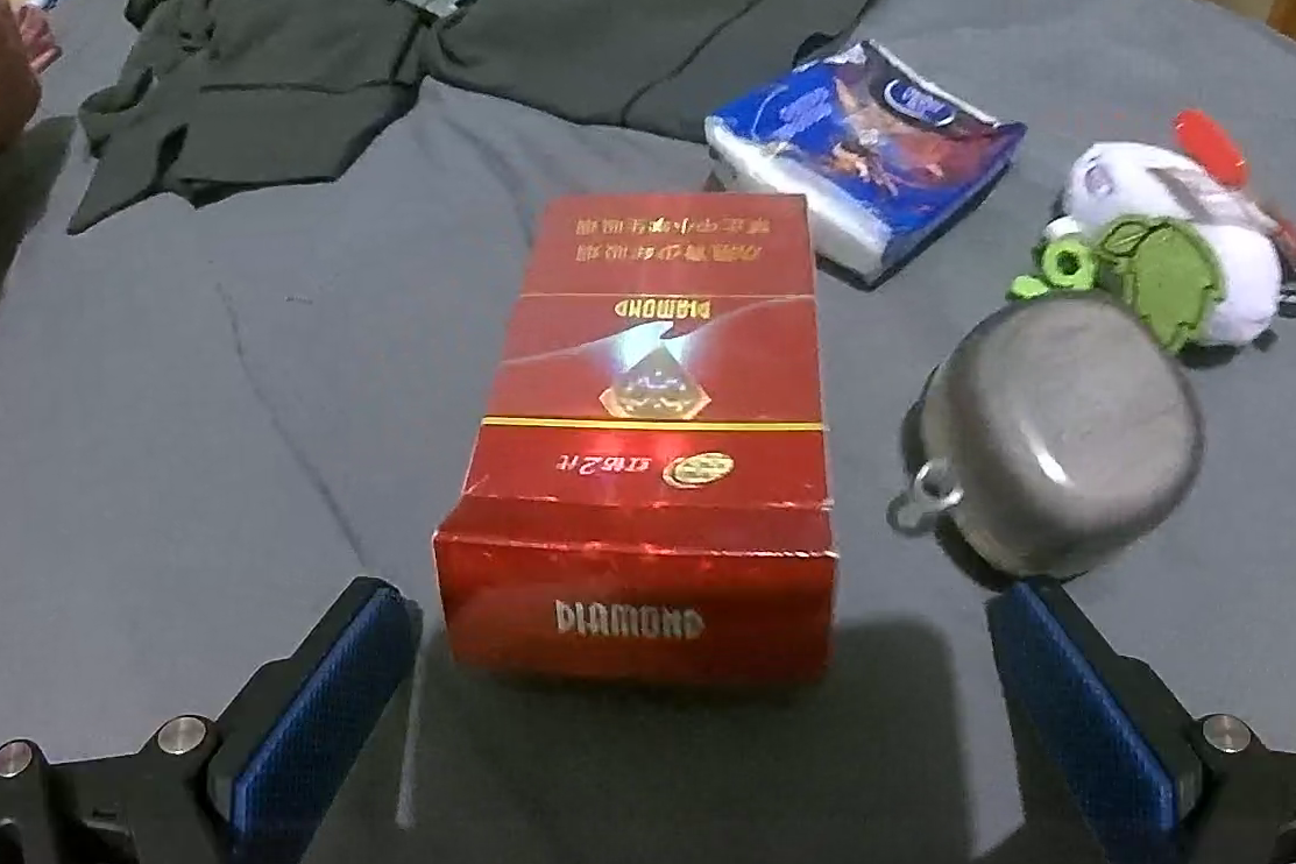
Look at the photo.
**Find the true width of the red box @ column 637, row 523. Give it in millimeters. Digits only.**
52

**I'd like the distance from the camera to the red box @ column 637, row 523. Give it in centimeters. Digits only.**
9.5

